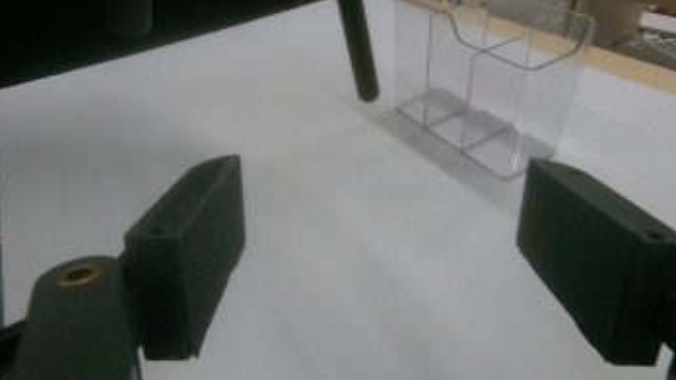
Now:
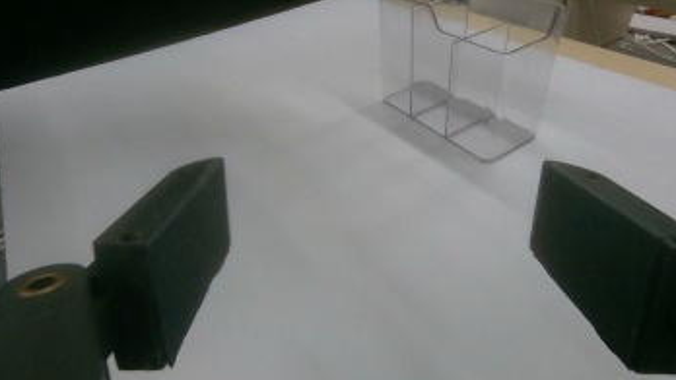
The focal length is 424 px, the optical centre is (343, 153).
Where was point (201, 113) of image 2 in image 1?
[206, 118]
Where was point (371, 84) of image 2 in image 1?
[383, 90]
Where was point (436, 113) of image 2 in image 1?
[451, 124]
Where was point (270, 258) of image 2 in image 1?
[279, 280]
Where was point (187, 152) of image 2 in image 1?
[192, 160]
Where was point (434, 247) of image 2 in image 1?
[451, 271]
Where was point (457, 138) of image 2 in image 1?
[473, 152]
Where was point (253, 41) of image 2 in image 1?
[260, 41]
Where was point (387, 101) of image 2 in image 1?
[400, 110]
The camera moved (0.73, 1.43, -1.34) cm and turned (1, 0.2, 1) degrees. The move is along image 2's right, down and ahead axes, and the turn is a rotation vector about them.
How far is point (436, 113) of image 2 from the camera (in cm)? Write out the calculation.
In image 1: (451, 124)
Lens distortion: small
Corrected for the turn = (451, 124) rotated by (-1, -0.2, -1) degrees = (449, 130)
Shift in y = 130 - 113 = 17 px
Pixels from centre = 130 - 153 = -23 px
Depth = (focal length · move down - pixels from centre · move ahead) / shift = (424 · 1.43 - (-23) · (-1.34)) / 17 = (606.32 - 30.82) / 17 = 575.5 / 17 = 33.9 cm
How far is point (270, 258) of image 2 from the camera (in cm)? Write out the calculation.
In image 1: (279, 280)
Lens distortion: small
Corrected for the turn = (279, 280) rotated by (-1, -0.2, -1) degrees = (279, 289)
Shift in y = 289 - 258 = 31 px
Pixels from centre = 289 - 153 = 136 px
Depth = (focal length · move down - pixels from centre · move ahead) / shift = (424 · 1.43 - 136 · (-1.34)) / 31 = (606.32 - (-182.24)) / 31 = 788.56 / 31 = 25.4 cm
